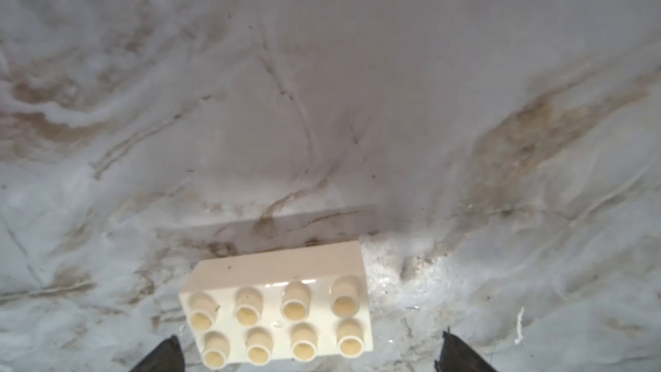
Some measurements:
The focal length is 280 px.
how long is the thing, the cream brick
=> Approx. 60 millimeters
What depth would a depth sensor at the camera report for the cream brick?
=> Approx. 96 millimeters
